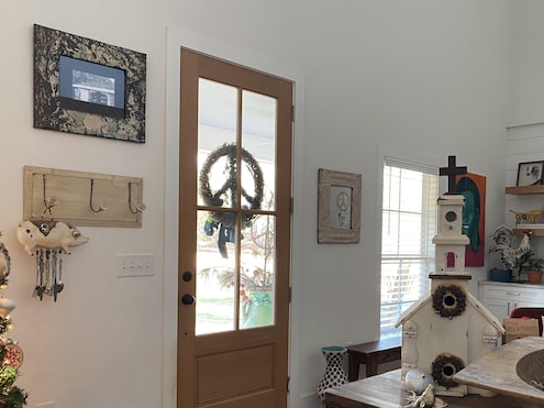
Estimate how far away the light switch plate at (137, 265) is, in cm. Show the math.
Edge pixels: (116, 265), (154, 264)
Physical span ~ 21.9 cm
Apparent span = sqrt((154 - 116)**2 + (265 - 264)**2) = 38 px
Focal length ~ 520 px
Depth = focal length * physical span / apparent span = 520 * 21.9 / 38 = 299.7 cm
